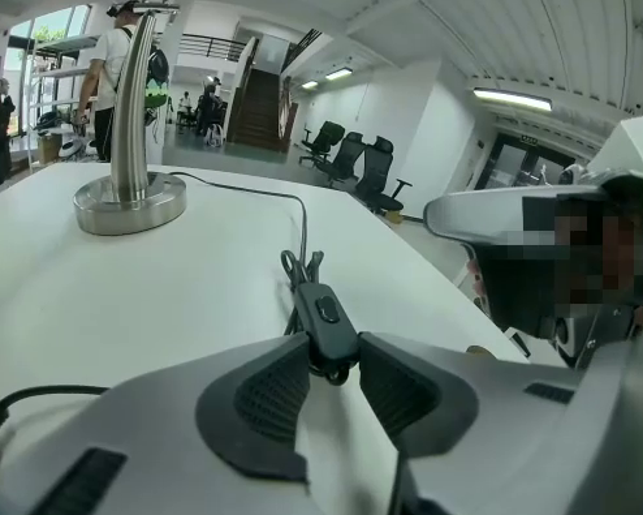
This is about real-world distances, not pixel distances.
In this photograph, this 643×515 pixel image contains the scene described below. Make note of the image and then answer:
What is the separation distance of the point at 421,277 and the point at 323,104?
241.43 inches

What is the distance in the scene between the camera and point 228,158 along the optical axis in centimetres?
282.3

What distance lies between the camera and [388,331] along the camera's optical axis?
0.171 metres

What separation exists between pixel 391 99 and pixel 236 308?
157.46 inches

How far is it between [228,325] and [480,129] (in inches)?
191.31

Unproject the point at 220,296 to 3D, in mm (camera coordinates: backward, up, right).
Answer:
(-151, -33, -82)

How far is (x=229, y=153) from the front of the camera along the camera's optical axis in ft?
9.988

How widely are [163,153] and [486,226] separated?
3.811m

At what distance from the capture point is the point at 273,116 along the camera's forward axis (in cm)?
443.1

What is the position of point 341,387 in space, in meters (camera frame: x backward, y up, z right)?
(-0.120, -0.087, 0.013)

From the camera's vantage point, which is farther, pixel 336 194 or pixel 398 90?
pixel 398 90

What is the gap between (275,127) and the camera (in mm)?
4420

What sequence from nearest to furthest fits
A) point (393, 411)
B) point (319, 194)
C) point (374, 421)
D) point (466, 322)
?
point (393, 411)
point (374, 421)
point (466, 322)
point (319, 194)

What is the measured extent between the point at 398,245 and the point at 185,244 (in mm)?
322

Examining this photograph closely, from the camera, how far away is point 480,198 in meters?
0.085

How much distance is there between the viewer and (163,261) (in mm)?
156

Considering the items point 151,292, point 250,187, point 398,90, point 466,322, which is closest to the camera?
point 151,292

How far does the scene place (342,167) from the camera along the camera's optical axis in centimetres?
293.8

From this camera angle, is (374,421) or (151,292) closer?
(374,421)

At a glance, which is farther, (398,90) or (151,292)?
(398,90)

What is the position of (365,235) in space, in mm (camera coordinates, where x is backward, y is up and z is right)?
(-335, 38, 76)

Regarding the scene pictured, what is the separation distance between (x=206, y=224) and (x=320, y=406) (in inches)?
8.72

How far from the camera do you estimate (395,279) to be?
245 mm
